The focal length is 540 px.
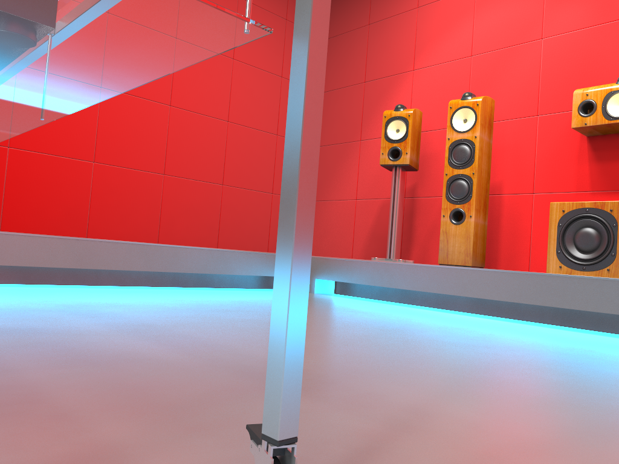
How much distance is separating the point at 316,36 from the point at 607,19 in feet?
11.0

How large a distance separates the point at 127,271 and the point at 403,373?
2219 millimetres

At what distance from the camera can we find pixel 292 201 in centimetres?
50

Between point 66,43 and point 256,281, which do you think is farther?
point 256,281

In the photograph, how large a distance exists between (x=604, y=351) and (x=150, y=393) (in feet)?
5.21

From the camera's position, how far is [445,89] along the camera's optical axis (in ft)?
12.9

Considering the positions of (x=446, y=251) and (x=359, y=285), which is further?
(x=359, y=285)

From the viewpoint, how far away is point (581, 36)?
3.25 m

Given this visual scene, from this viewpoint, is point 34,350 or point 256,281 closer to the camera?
point 34,350

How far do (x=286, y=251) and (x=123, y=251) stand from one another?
250 cm

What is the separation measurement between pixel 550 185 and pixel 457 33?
1.37 metres

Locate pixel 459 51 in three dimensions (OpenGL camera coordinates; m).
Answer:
(1.09, 1.31, -3.88)

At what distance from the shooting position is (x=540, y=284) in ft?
8.26

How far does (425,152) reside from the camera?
4012 mm

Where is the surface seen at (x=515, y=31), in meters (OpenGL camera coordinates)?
(1.37, 1.33, -3.57)

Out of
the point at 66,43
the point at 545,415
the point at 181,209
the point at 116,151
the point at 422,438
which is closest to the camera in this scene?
the point at 66,43

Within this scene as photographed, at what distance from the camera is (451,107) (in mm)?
3219

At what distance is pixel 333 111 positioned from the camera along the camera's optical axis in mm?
4778

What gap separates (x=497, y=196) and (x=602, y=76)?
0.93 metres

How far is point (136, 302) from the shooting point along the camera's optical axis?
7.26 ft

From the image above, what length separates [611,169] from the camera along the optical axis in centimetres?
307

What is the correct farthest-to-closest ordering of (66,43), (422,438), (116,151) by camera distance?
(116,151)
(422,438)
(66,43)

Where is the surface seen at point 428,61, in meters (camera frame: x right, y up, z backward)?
(0.90, 1.30, -4.07)
